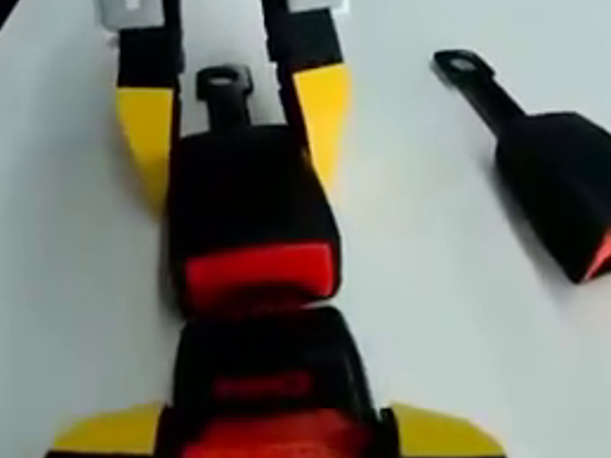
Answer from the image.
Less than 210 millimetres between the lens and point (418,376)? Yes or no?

yes

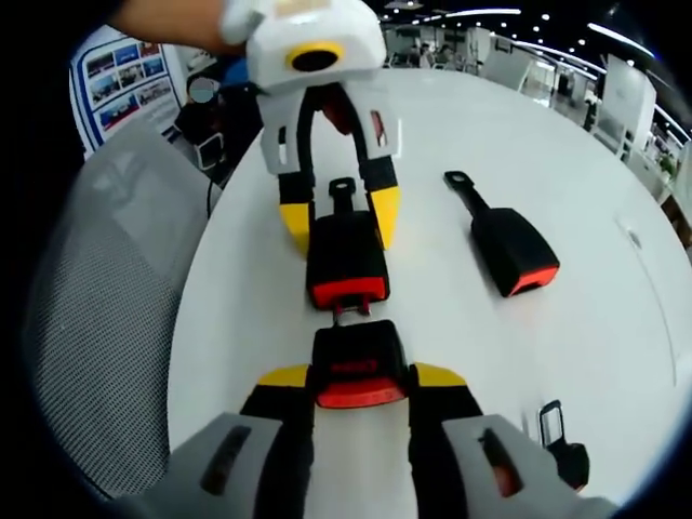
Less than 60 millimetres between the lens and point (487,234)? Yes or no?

no

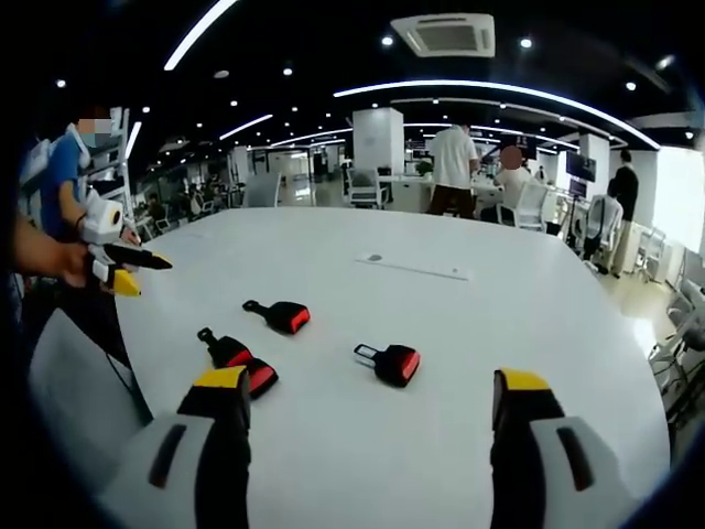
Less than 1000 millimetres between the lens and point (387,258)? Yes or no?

yes

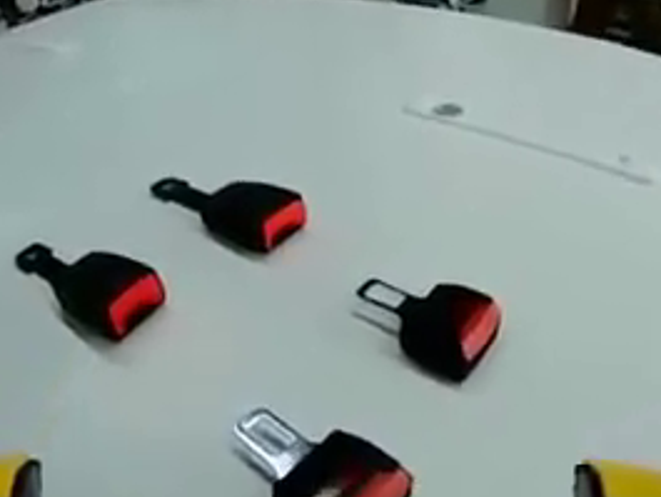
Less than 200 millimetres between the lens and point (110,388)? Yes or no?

no

